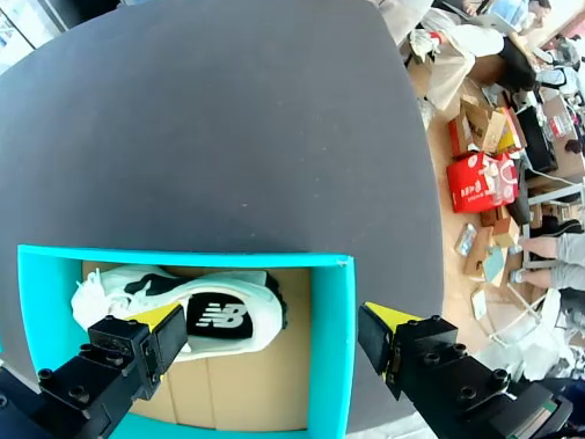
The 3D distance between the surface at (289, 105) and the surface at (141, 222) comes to 28.7 centimeters.
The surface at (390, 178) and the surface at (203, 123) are 30.6 centimeters apart.
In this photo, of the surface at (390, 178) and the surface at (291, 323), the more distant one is the surface at (390, 178).
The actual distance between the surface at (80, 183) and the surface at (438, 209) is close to 61.8 centimeters.
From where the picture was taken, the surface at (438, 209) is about 37.5 centimeters away.
